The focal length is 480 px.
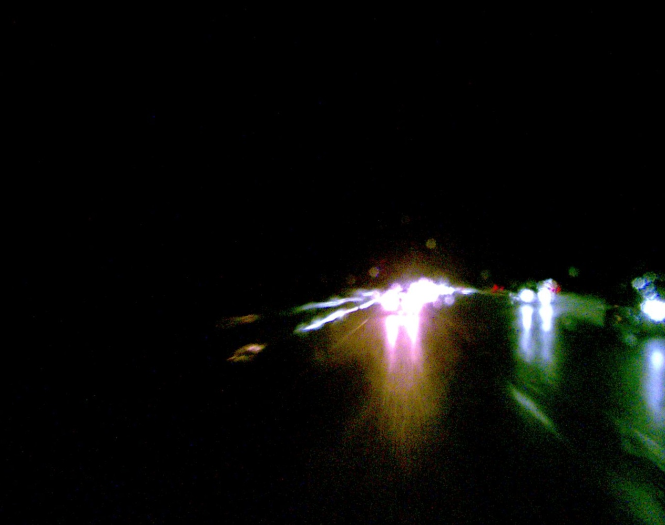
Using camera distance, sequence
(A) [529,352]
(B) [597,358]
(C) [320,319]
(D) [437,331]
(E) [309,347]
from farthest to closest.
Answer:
1. (C) [320,319]
2. (D) [437,331]
3. (E) [309,347]
4. (A) [529,352]
5. (B) [597,358]

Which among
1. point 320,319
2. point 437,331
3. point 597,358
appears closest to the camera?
point 597,358

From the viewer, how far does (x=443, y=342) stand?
1358 cm

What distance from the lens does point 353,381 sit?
340 inches

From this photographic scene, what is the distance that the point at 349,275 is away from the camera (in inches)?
2868

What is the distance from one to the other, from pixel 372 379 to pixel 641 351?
6499 mm

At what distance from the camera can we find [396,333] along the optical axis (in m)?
17.1

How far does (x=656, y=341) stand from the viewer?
37.9 ft

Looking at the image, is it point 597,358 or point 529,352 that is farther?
point 529,352

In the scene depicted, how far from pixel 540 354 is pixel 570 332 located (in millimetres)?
5040

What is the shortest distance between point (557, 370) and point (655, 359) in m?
2.50

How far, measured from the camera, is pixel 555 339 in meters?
13.2

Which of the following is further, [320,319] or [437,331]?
[320,319]

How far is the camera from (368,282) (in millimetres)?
75947

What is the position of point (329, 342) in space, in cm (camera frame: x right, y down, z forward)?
(-7, 248, 1492)

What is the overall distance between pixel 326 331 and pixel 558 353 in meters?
9.94

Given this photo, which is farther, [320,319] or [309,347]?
[320,319]

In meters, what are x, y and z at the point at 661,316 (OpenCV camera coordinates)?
(10.25, 1.66, 13.65)

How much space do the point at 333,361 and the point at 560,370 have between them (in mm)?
5083

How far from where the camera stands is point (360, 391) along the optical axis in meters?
7.73

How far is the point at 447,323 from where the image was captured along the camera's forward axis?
67.1 feet

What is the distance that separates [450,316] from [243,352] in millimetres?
14380

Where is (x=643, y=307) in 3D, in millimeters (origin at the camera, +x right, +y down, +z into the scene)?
(9844, 1395, 13966)
